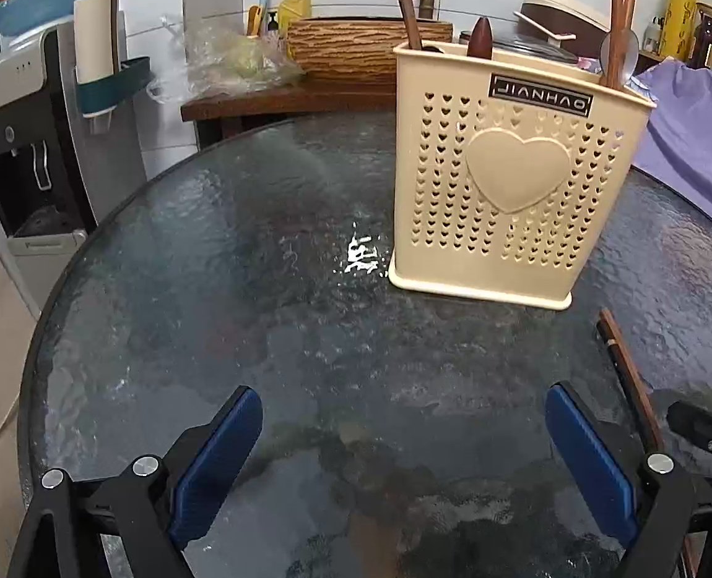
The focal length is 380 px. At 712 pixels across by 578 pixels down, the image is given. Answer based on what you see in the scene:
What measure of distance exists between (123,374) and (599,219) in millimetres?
309

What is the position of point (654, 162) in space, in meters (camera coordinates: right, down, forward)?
(0.612, -0.267, 0.579)

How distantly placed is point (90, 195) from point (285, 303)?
0.654m

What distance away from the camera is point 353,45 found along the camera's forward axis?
0.630 meters

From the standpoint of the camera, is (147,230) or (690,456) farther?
(147,230)

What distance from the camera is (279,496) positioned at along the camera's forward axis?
6.27 inches

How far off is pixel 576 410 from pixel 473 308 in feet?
0.531

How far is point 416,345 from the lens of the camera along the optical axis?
0.740 feet

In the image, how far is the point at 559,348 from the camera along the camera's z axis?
21.7cm

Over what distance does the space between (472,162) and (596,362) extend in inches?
5.92

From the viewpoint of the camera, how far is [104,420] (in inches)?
7.16

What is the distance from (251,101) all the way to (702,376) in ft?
2.655

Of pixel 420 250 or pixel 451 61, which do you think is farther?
pixel 420 250

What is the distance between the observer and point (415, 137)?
0.185 m

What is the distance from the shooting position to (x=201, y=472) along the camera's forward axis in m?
0.077

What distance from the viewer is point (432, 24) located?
629mm

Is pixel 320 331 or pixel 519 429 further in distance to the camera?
pixel 320 331

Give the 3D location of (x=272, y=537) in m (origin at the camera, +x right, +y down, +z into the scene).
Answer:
(-0.042, 0.112, 0.144)

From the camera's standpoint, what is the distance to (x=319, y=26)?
0.620 m

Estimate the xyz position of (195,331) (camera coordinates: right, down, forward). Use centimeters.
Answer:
(-10.7, 2.8, 23.5)

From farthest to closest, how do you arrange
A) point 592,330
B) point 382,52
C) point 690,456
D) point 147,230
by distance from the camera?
point 382,52 > point 147,230 > point 592,330 > point 690,456

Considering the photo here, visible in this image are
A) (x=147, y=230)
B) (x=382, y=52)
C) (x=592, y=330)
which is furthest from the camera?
(x=382, y=52)

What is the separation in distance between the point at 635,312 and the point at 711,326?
0.292 ft
